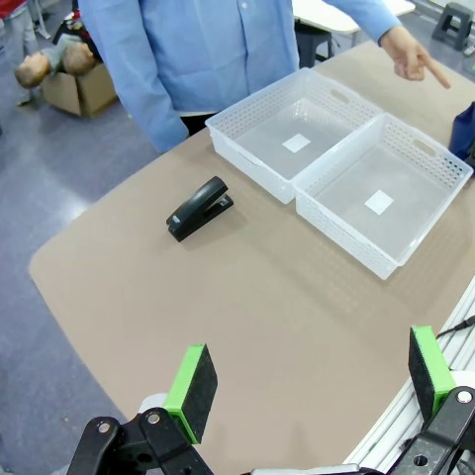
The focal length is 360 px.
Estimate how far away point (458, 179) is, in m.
0.639
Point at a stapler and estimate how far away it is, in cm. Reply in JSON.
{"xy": [200, 208], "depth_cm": 56.2}
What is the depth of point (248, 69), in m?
0.742
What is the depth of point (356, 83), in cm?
84.7
